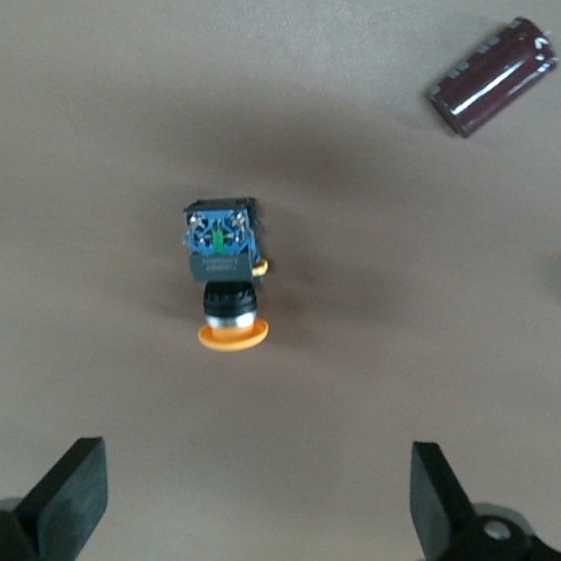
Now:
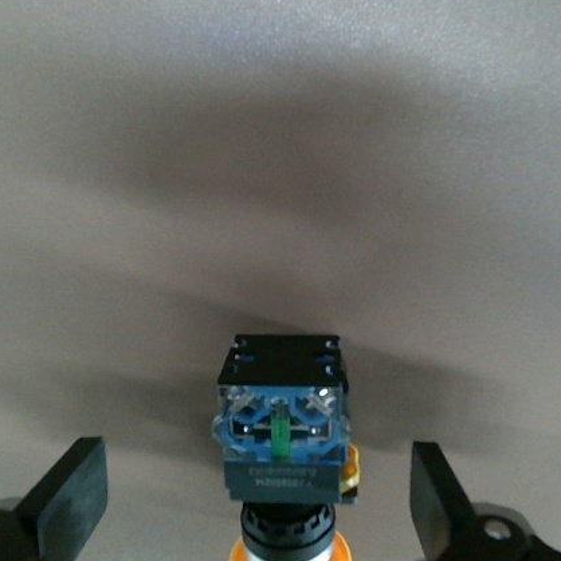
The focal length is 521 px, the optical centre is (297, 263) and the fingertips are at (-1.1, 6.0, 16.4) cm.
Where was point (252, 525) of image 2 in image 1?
[208, 299]
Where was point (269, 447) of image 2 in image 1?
[212, 248]
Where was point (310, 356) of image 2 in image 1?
[235, 202]
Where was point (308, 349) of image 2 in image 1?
[234, 200]
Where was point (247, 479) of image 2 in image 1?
[202, 267]
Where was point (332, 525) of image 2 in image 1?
[253, 301]
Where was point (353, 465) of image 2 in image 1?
[262, 264]
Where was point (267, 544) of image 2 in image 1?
[216, 306]
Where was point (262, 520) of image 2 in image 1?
[212, 294]
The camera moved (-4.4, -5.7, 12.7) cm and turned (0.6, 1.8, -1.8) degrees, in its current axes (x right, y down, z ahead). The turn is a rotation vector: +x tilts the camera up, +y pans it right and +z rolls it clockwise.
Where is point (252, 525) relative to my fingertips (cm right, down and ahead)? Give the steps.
Same point in image 1: (208, 299)
Lens distortion: small
Corrected for the turn = (208, 299) rotated by (-0.6, -1.8, 1.8) degrees = (190, 302)
Disparity in y = 302 − 525 = -223 px
Pixels from centre = 302 − 263 = 39 px
Depth = (focal length × move down − pixels from centre × move ahead) ÷ disparity = (521 × (-5.7) − 39 × 12.7) ÷ (-223) = (-2969.7 − 495.3) ÷ (-223) = -3465 ÷ (-223) = 15.5 cm
Right of the camera = (x − centre x) × depth ÷ focal length = (252 − 297) × 15.5 ÷ 521 = -1.3 cm
Down from the camera = (y − centre y) × depth ÷ focal length = (525 − 263) × 15.5 ÷ 521 = 7.8 cm
Offset = (right, down, depth) − fingertips = (-1.3, 7.8, 15.5) − (-1.1, 6.0, 16.4) = (-0.2, 1.8, -0.9) cm
Between the fingers? maybe
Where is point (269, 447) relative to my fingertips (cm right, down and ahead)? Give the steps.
Same point in image 1: (212, 248)
Lens distortion: small
Corrected for the turn = (212, 248) rotated by (-0.6, -1.8, 1.8) degrees = (196, 250)
Disparity in y = 250 − 447 = -197 px
Pixels from centre = 250 − 263 = -13 px
Depth = (focal length × move down − pixels from centre × move ahead) ÷ disparity = (521 × (-5.7) − (-13) × 12.7) ÷ (-197) = (-2969.7 − (-165.1)) ÷ (-197) = -2804.6 ÷ (-197) = 14.2 cm
Right of the camera = (x − centre x) × depth ÷ focal length = (269 − 297) × 14.2 ÷ 521 = -0.8 cm
Down from the camera = (y − centre y) × depth ÷ focal length = (447 − 263) × 14.2 ÷ 521 = 5.0 cm
Offset = (right, down, depth) − fingertips = (-0.8, 5.0, 14.2) − (-1.1, 6.0, 16.4) = (0.3, -1.0, -2.2) cm
Between the fingers? maybe
